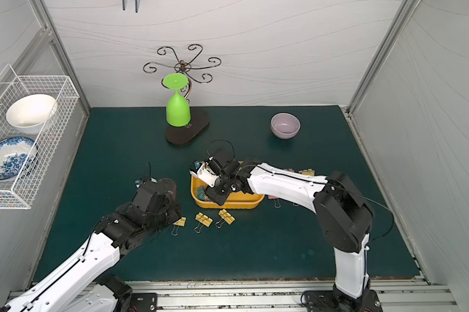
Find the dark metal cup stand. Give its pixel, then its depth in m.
(167, 63), 0.939 m
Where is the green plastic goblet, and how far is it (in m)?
(178, 110), 0.914 m
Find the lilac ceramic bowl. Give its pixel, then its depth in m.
(285, 126), 1.146 m
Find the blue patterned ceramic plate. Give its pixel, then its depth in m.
(10, 154), 0.666 m
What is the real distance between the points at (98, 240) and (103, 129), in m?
0.707
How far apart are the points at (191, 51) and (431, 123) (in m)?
0.794
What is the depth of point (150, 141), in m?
1.127
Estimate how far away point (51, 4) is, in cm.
89.8
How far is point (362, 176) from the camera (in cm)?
104.2
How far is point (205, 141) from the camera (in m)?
1.168
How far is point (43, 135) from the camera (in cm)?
64.8
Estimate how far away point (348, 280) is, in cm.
61.9
